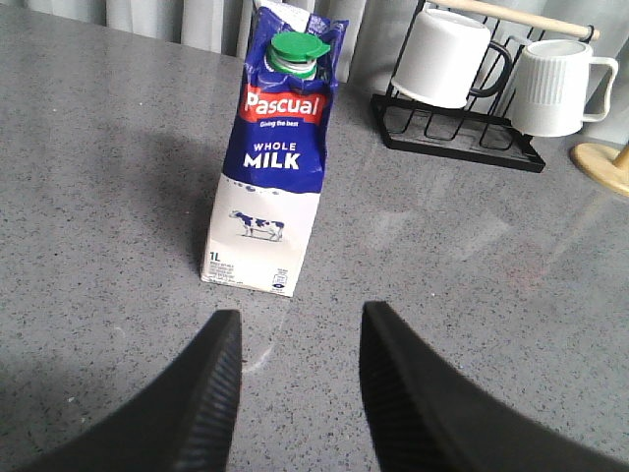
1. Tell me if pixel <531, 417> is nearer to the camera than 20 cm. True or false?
False.
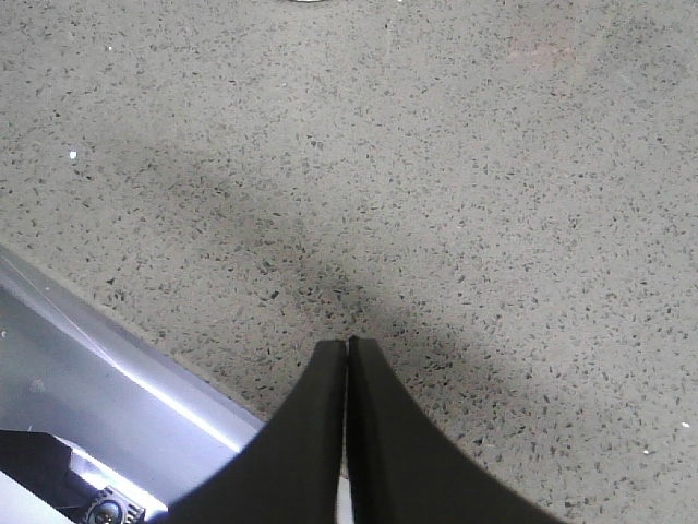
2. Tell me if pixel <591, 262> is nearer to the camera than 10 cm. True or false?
False.
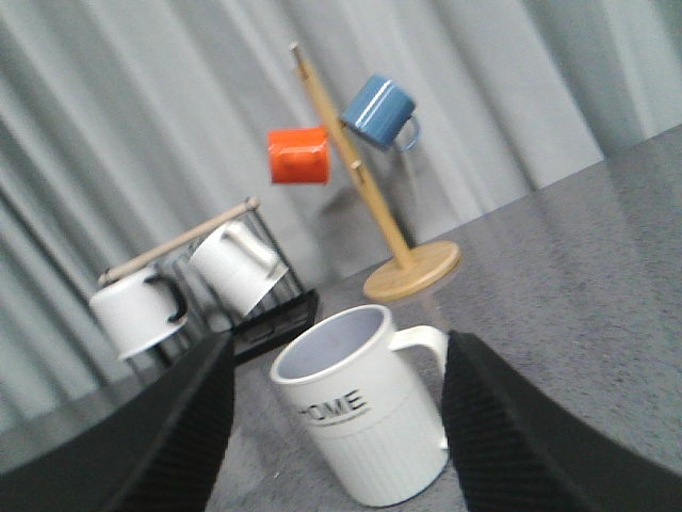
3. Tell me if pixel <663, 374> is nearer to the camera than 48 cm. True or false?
True.
